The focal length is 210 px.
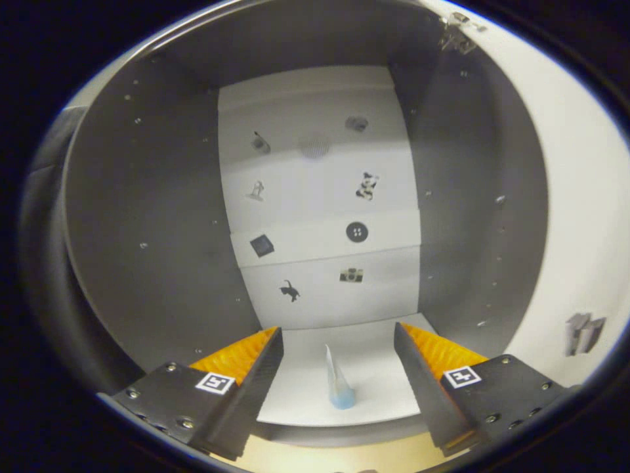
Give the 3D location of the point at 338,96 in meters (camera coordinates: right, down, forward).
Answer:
(0.035, -0.305, 0.325)

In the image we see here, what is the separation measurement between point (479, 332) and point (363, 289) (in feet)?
0.78

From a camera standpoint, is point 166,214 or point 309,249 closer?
point 166,214

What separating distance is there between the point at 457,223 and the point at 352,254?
195 millimetres

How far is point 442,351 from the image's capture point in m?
0.09

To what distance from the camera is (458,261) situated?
0.23 metres

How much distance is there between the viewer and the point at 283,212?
37.4cm

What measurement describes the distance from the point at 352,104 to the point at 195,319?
47.2cm

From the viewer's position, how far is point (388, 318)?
0.37 meters

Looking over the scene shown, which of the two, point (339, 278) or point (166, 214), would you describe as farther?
point (339, 278)

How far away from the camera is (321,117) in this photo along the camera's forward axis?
13.28 inches

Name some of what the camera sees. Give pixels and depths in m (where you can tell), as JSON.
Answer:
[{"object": "open door", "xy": [577, 229]}, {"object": "clear cone-shaped tube", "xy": [338, 384]}, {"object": "back wall", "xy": [321, 196], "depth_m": 0.365}]

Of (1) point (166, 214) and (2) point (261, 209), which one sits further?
(2) point (261, 209)

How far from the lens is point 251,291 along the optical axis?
0.40 metres

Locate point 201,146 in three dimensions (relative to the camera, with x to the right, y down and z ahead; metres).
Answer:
(-0.200, -0.178, 0.303)

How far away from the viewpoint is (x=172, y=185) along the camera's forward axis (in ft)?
0.78

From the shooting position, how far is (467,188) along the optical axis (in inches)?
7.50

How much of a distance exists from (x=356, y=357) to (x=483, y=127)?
0.39m
